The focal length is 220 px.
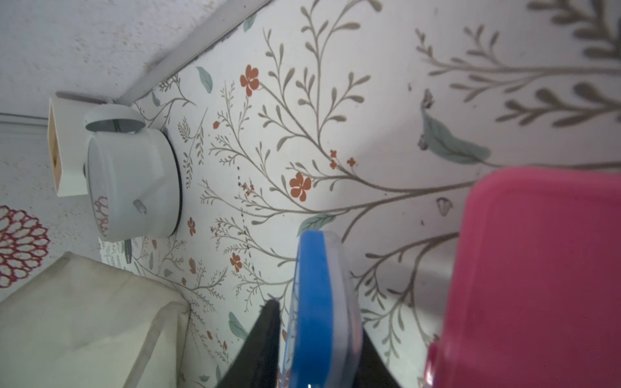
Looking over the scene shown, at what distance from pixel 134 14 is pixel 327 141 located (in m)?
0.236

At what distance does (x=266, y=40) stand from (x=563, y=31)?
133 millimetres

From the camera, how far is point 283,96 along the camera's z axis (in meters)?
0.132

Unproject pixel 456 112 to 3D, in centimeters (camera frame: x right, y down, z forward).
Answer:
(5.5, -2.7, 8.1)

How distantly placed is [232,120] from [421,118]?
13.0 cm

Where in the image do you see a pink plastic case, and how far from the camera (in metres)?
(537,269), 0.064 metres

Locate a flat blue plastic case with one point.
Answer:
[312, 285]

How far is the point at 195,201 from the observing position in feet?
0.684

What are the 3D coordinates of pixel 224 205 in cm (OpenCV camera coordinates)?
(-6.9, 1.2, 18.0)

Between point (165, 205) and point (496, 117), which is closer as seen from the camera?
point (496, 117)

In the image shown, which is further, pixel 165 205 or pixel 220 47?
pixel 165 205

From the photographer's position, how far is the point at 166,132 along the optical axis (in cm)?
23.4

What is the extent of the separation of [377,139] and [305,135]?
0.138 feet

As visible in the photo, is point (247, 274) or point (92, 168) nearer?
point (247, 274)

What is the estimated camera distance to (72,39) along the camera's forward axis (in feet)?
0.765

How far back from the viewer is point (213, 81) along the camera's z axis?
175 millimetres

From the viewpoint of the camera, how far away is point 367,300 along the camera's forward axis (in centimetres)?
10.8

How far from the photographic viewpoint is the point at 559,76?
0.214 ft

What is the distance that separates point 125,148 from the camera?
201 mm
